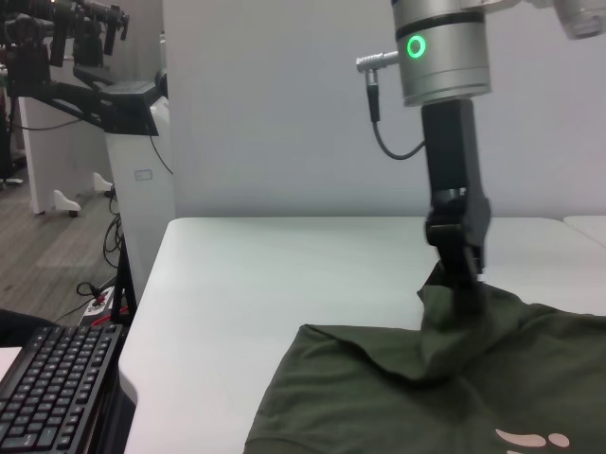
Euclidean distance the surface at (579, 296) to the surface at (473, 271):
22.7cm
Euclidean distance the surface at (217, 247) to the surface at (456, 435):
40.1cm
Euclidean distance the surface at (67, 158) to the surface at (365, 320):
288.4cm
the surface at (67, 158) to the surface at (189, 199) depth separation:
223.0cm
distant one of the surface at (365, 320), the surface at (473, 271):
the surface at (365, 320)
